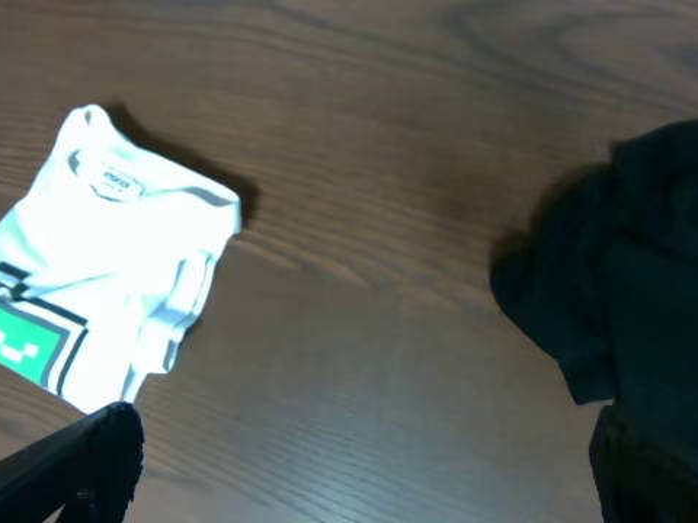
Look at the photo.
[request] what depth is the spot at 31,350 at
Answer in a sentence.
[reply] Its depth is about 35.9 cm.
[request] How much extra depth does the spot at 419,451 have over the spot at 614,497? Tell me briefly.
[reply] About 26.0 cm further away.
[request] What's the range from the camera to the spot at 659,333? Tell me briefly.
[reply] Approximately 32.9 cm.
